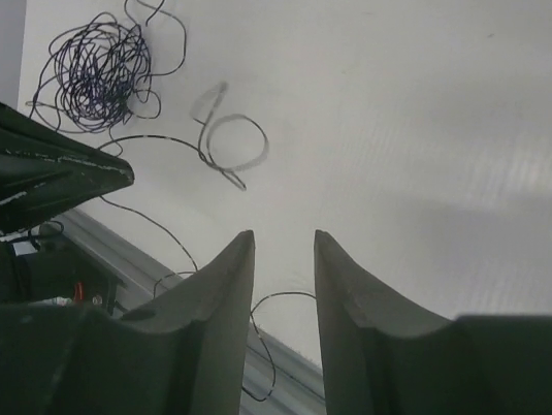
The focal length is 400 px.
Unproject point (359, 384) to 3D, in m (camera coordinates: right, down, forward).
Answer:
(0.012, 0.025, 0.058)

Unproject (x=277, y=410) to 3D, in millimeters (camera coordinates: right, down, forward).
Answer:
(1, 175, 350)

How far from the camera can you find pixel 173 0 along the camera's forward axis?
16.03 inches

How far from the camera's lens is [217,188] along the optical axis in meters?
0.38

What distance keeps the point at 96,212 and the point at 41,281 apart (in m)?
0.10

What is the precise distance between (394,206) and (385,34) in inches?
4.72

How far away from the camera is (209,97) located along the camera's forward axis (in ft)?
1.25

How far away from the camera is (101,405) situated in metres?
0.04

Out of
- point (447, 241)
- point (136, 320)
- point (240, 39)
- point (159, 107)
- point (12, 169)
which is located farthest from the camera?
point (159, 107)

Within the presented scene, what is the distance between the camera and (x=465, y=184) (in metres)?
0.25

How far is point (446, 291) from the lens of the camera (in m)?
0.26

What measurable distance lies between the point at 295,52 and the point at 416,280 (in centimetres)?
19.8

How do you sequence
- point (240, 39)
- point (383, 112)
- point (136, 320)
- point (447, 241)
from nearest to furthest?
point (136, 320)
point (447, 241)
point (383, 112)
point (240, 39)

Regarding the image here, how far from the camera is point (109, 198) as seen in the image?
0.50 meters

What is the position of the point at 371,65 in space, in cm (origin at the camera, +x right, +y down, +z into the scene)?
(6.8, -10.1, 28.1)

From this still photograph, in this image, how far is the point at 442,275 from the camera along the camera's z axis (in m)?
0.26

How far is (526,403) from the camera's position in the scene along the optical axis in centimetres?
3.0

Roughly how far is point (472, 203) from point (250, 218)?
0.18 m

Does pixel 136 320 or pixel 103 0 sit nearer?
pixel 136 320

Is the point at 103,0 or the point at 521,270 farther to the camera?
the point at 103,0

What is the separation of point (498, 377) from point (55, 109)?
0.66 meters

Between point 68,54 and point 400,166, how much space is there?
0.40m

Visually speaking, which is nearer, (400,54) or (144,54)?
(400,54)
